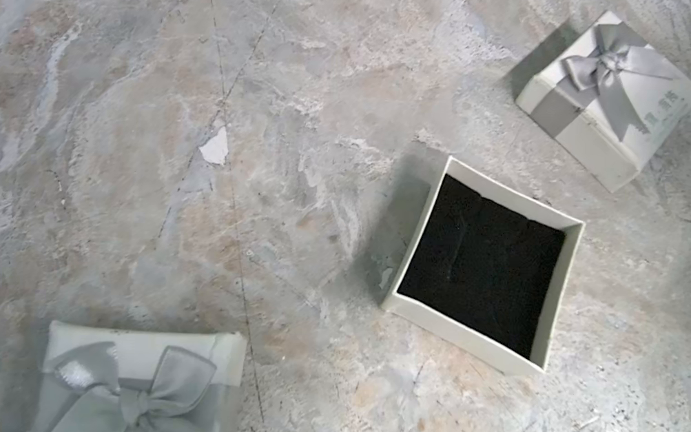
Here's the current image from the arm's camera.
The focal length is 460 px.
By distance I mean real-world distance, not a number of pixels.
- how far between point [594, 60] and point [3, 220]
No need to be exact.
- That's roughly 13 inches.
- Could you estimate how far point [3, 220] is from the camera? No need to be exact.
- Approximately 9 inches.
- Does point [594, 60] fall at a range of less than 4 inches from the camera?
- No
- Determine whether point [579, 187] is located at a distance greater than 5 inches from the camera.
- Yes
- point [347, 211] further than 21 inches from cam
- No
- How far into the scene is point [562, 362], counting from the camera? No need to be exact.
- About 9 inches.
